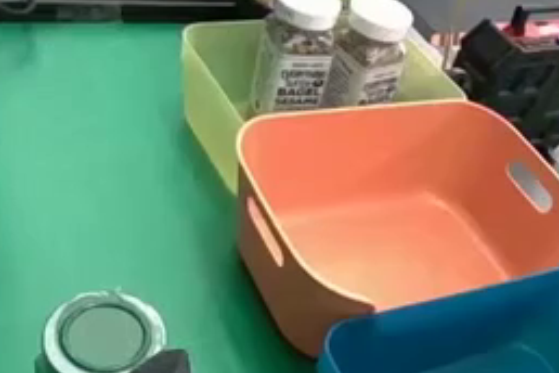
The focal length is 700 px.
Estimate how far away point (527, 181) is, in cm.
51.8
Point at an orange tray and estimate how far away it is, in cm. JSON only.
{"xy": [408, 207], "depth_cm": 52.0}
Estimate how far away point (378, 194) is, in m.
0.507
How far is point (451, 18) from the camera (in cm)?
285.6
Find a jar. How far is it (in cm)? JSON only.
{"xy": [297, 40], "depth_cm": 48.7}
